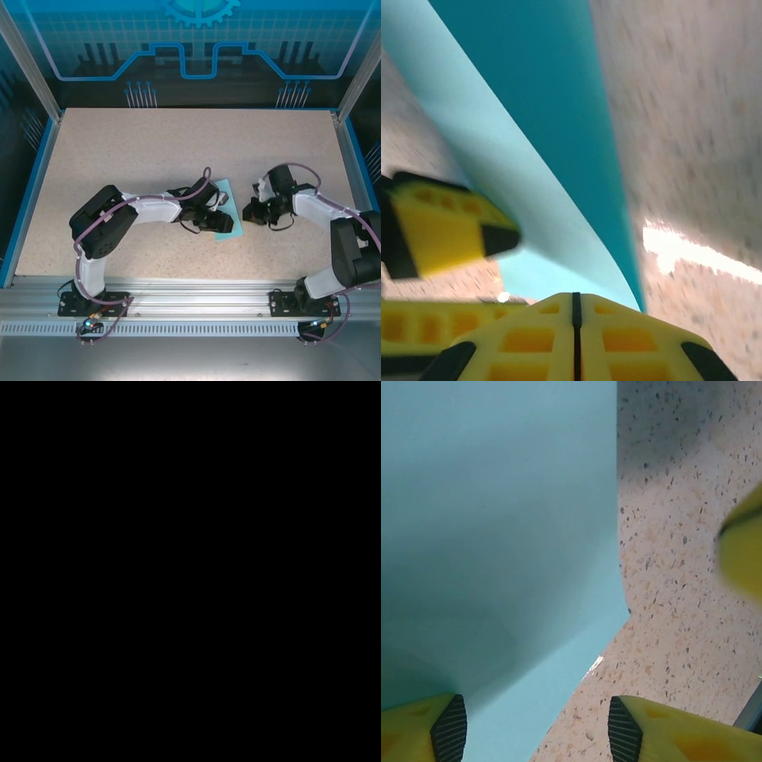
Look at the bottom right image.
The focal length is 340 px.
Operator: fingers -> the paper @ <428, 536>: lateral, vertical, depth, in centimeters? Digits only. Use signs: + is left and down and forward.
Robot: +2.6, -4.7, +1.0
